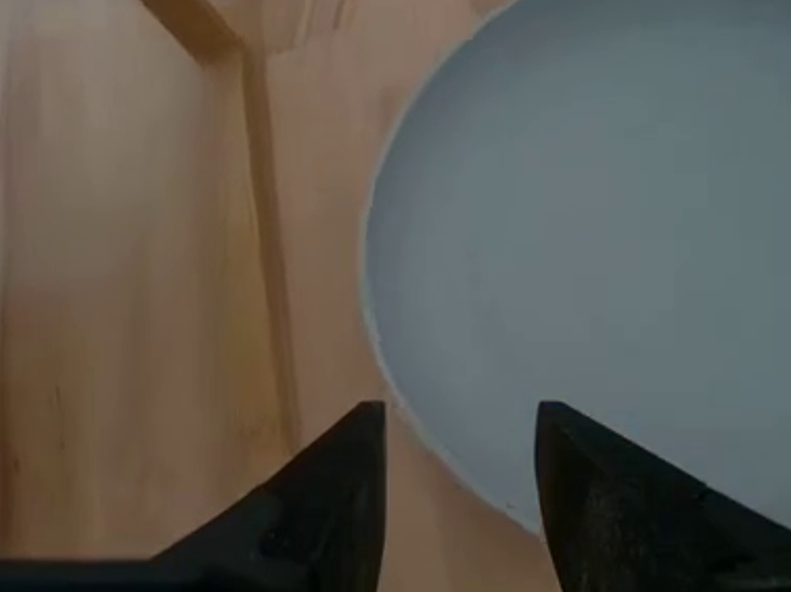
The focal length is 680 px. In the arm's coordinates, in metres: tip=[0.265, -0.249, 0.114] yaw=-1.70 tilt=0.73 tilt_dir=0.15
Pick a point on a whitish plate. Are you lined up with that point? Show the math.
Whitish plate: at (699, 233)
Going straight down, the gripper lands at: (533, 503)
Error right in the picture: about 0.061 m
Error up in the picture: about 0.085 m
Picture right, in the arm's axes = (cos(yaw), sin(yaw)) = (cos(-1.70), sin(-1.70)) = (-0.129, -0.992)
Picture up, in the arm's axes = (-sin(yaw), cos(yaw)) = (0.992, -0.129)
Move = error right * picture right + error up * picture up = 0.061 * (-0.129, -0.992) + 0.085 * (0.992, -0.129) = (0.076, -0.071) m
New position = tip + move = (0.265, -0.249) + (0.076, -0.071) = (0.341, -0.320) m
Distance to move = sqrt(0.076^2 + (-0.071)^2) = 0.104 m
Lined up (within 0.02 m)? 0.104 >= 0.02, so no
